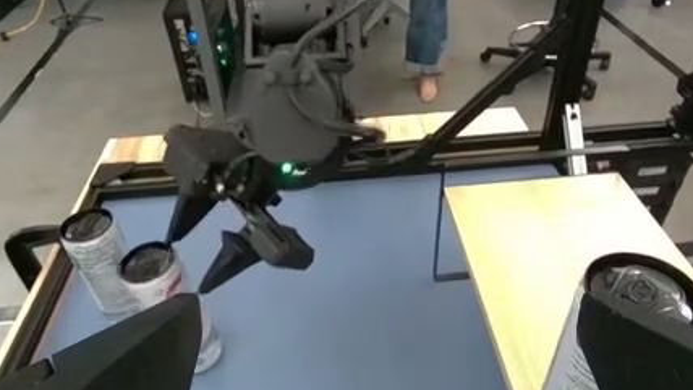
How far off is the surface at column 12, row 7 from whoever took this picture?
3.804 meters
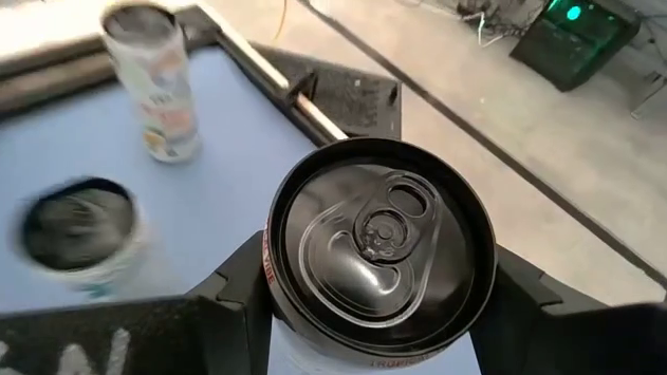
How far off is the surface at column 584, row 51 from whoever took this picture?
1.919 meters
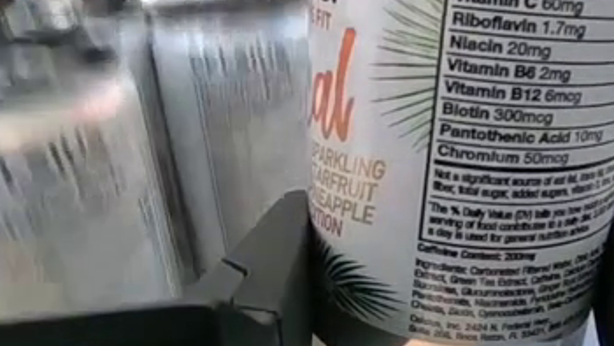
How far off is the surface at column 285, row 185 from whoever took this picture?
0.192 meters
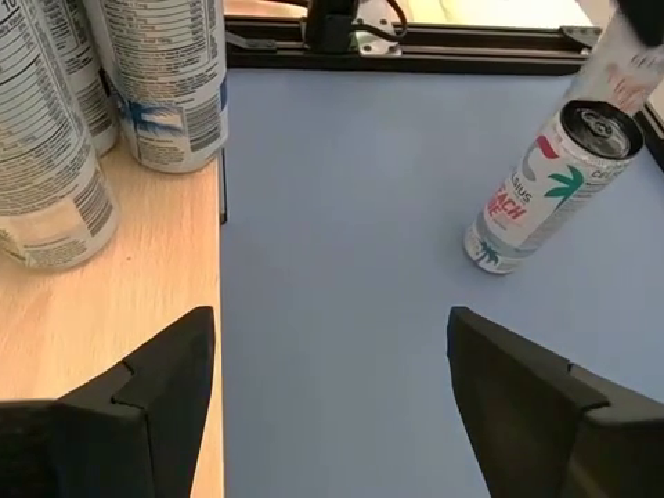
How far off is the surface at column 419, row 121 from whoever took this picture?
0.510 meters
